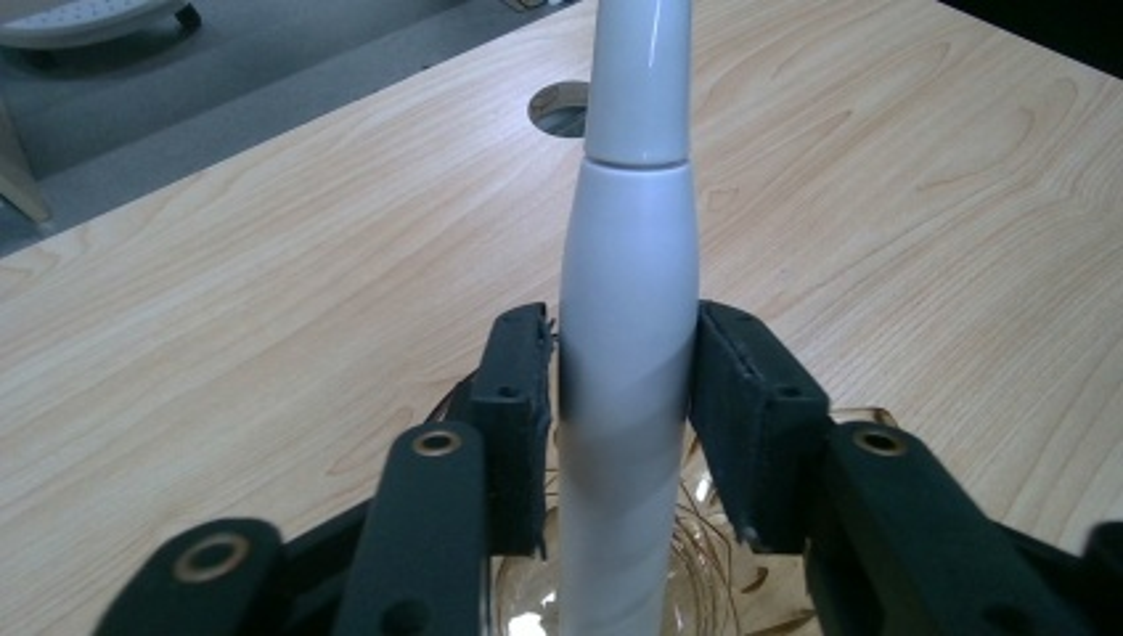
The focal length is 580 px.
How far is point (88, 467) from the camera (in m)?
0.21
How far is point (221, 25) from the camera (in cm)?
150.6
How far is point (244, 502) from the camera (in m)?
0.20
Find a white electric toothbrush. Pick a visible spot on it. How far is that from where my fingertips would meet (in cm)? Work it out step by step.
Where the fingertips would meet: pixel (610, 356), depth ≈ 11.4 cm
White electric toothbrush: pixel (629, 268), depth ≈ 8.4 cm
Ahead = object depth - fingertip depth = 8.4 - 11.4 = -3.0 cm
Right of the fingertips ≈ 0.0 cm
Down from the fingertips ≈ -1.5 cm
Distance = sqrt(ahead^2 + right^2 + down^2) = sqrt((-3.0)^2 + 0.0^2 + (-1.5)^2) = 3.4 cm
